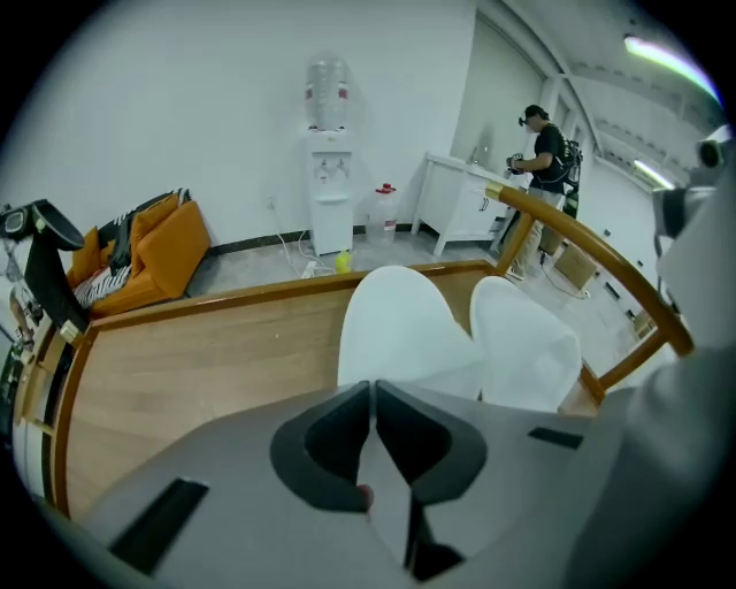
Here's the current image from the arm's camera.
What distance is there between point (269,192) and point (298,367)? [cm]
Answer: 143.1 cm
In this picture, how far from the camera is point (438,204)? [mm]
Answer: 1331 mm
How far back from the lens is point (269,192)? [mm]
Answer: 1074 mm
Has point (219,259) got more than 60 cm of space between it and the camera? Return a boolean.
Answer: True
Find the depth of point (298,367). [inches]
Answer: 4.9 in
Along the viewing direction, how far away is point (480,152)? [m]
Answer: 1.186 m
